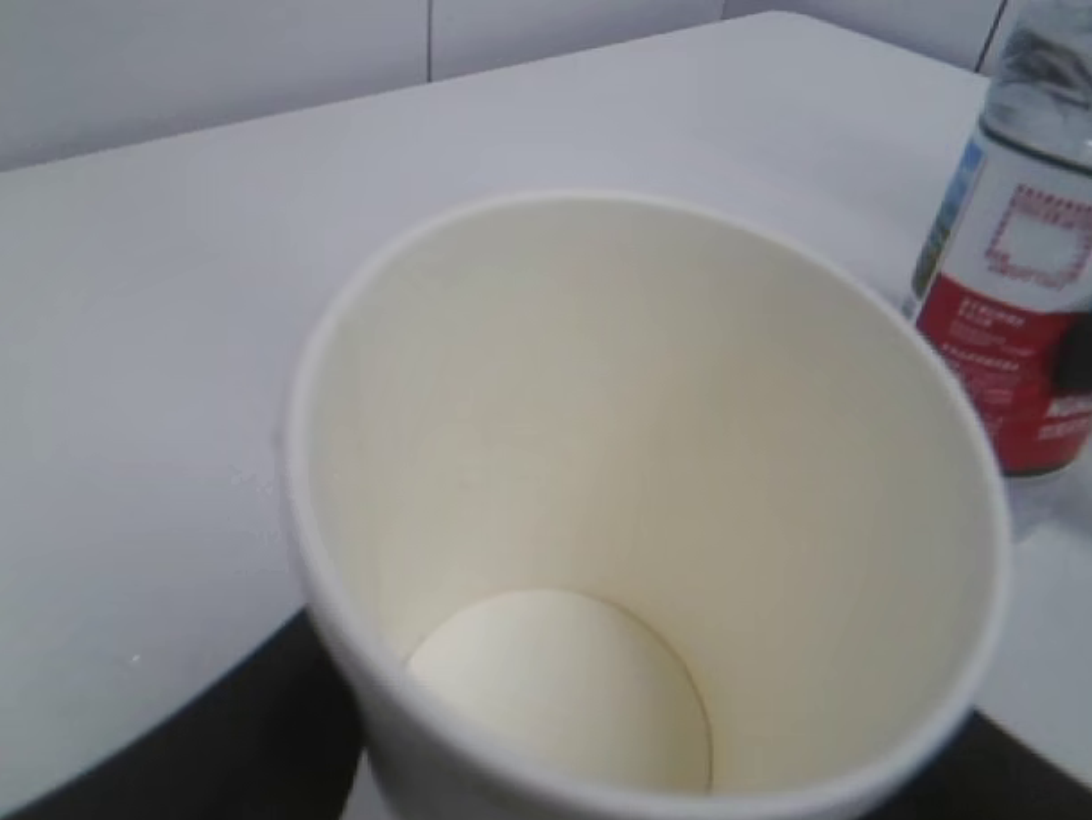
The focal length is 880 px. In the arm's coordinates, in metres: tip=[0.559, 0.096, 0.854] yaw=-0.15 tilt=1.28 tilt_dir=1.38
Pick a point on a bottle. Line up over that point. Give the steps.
Bottle: pixel (1028, 282)
Spot straight below the gripper: (556, 768)
Gap right in the image ≈ 0.101 m
Gap up in the image ≈ 0.102 m
Image right, in the arm's axes = (cos(yaw), sin(yaw)) = (cos(-0.15), sin(-0.15)) = (0.989, -0.149)
Image up, in the arm's axes = (-sin(yaw), cos(yaw)) = (0.149, 0.989)
Move = gap right × image right + gap up × image up = 0.101 × (0.989, -0.149) + 0.102 × (0.149, 0.989) = (0.115, 0.086) m
Goal = tip + move = (0.559, 0.096) + (0.115, 0.086) = (0.674, 0.182) m
Distance to move = √(0.115² + 0.086²) = 0.144 m
Lined up before the move (within 0.02 m)? 0.144 ≥ 0.02, so no
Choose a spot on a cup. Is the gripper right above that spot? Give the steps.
Cup: pixel (626, 402)
Spot straight below the gripper: (556, 768)
Gap right in the image ≈ 0.003 m
Gap up in the image ≈ 0.028 m
Image right, in the arm's axes = (cos(yaw), sin(yaw)) = (cos(-0.15), sin(-0.15)) = (0.989, -0.149)
Image up, in the arm's axes = (-sin(yaw), cos(yaw)) = (0.149, 0.989)
Move = gap right × image right + gap up × image up = 0.003 × (0.989, -0.149) + 0.028 × (0.149, 0.989) = (0.007, 0.027) m
Goal = tip + move = (0.559, 0.096) + (0.007, 0.027) = (0.566, 0.123) m
Distance to move = √(0.007² + 0.027²) = 0.028 m
Lined up (within 0.02 m)? 0.028 ≥ 0.02, so no
